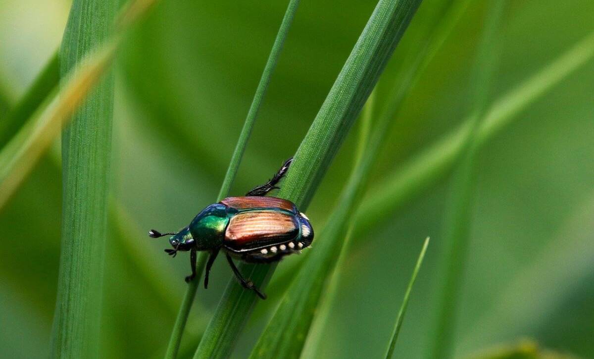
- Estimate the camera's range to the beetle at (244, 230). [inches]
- 2.1 inches.
